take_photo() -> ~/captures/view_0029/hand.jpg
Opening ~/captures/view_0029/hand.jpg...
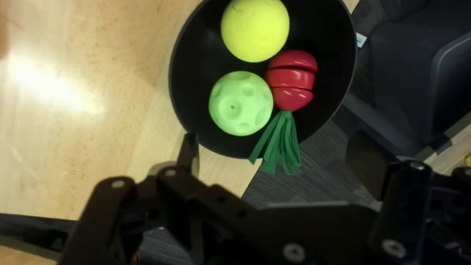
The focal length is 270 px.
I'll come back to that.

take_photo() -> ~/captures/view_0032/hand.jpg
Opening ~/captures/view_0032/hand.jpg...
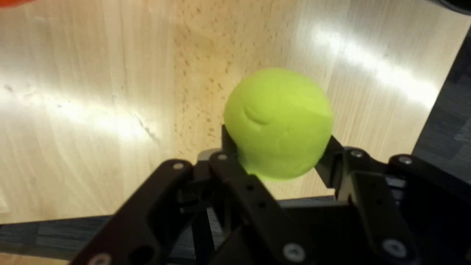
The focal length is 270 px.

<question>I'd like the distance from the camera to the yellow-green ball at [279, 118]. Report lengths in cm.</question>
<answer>12.2</answer>
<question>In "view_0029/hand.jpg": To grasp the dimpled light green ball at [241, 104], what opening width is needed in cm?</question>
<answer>6.0</answer>
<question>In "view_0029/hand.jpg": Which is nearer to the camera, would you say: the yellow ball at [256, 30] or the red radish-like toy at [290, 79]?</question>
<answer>yellow ball</answer>
